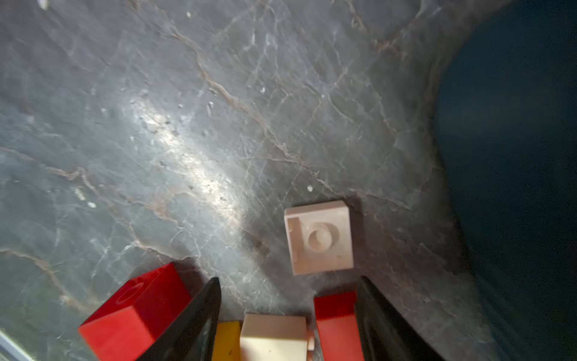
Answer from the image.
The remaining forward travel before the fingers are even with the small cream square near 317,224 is 1.8 cm.
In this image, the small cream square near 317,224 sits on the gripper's right.
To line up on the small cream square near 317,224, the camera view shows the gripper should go up.
